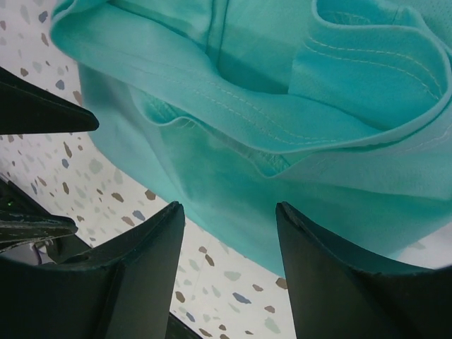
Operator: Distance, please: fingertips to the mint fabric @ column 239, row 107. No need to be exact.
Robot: 6 cm.
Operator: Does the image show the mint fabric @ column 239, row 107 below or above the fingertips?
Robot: Above.
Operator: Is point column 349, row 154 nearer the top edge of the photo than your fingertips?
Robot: Yes.
